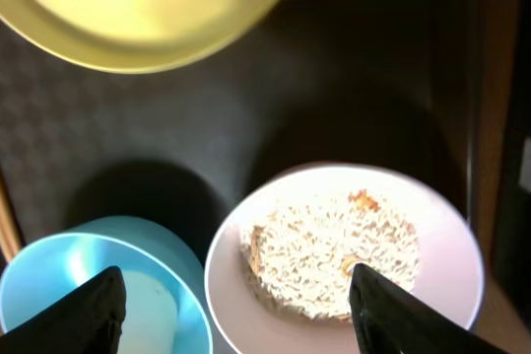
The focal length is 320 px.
Prompt: Within the frame, could more equal-width items be lined up side by side to the right of the light blue bowl at <126, 242> than to its left?
Response: yes

Prompt: In the picture, is moving to the yellow plate at <117, 35> from the centre a move towards or away from the right edge?
Response: away from

Prompt: Hooking the yellow plate at <117, 35> and towing it rightward across the picture would take it which way, away from the centre or toward the centre?
Response: toward the centre

